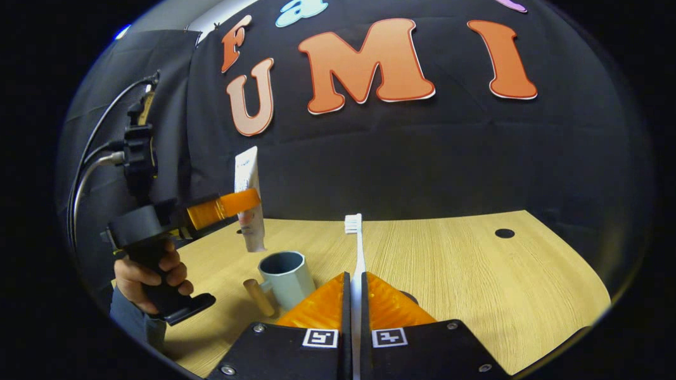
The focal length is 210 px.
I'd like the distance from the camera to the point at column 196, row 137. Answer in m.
Depth: 0.890 m.

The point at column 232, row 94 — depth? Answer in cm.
69.5 cm from the camera.

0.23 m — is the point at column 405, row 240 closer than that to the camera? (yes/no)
No

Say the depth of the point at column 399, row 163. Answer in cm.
52.5 cm, roughly.

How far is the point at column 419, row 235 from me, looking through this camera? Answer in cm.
Approximately 43.9 cm.

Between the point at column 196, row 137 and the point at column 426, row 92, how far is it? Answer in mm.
Somewhere around 1113 mm.

